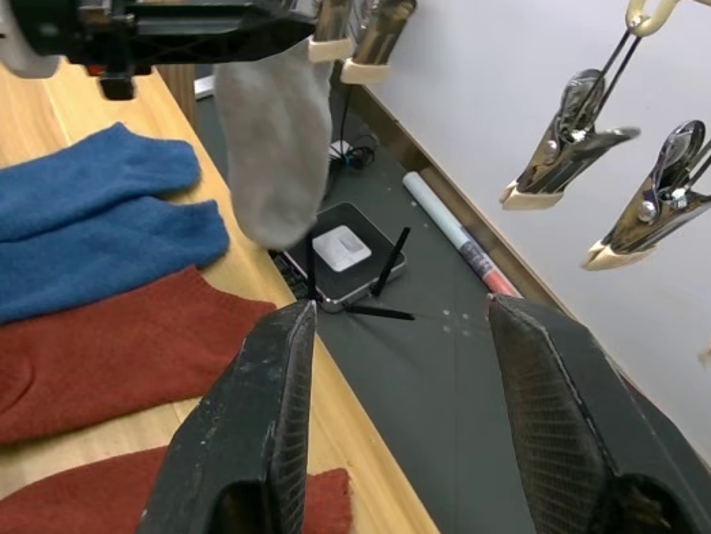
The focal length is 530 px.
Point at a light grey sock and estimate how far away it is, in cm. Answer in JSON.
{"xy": [271, 100], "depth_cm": 30.3}
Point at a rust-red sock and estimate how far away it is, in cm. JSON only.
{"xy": [78, 368], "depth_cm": 30.9}
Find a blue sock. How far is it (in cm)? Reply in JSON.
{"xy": [18, 202], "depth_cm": 37.8}
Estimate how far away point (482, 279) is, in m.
1.217
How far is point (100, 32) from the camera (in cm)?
20.5
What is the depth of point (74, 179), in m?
0.406
